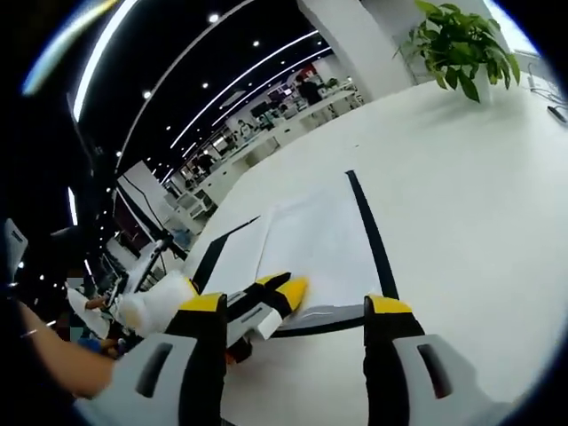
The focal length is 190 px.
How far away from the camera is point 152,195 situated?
12.374 ft

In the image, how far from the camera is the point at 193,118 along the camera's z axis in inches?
175.80

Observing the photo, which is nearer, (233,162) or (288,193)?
(288,193)

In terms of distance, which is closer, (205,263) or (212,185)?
(205,263)

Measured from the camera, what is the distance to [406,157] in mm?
305

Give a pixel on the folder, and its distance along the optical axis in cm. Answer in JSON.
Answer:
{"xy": [311, 240], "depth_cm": 28.4}

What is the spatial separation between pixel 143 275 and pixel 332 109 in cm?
491.5

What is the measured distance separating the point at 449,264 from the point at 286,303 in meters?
0.179

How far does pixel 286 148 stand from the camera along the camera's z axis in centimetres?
100.9

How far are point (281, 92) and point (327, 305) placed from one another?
532.6 centimetres

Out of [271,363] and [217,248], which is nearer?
[271,363]

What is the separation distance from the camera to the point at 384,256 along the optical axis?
19.6 centimetres

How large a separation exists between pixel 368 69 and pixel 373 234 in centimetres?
270.1

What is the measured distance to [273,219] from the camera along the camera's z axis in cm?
41.0

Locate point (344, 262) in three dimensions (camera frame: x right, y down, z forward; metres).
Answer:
(0.063, 0.053, 0.212)

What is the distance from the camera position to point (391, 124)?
45.8cm

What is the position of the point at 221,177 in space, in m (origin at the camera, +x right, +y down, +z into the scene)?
(-1.052, -0.601, 2.637)

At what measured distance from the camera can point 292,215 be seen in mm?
375
